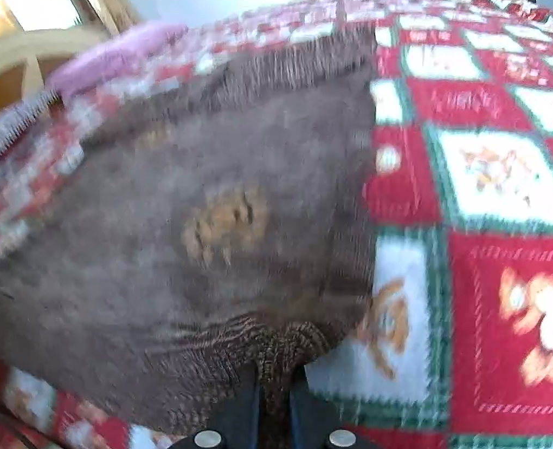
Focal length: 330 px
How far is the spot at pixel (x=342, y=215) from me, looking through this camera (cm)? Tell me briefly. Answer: That's 18.1cm.
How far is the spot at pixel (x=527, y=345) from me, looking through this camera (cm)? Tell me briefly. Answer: That's 10.8cm.
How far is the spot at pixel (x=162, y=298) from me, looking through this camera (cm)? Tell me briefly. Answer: That's 18.8cm.
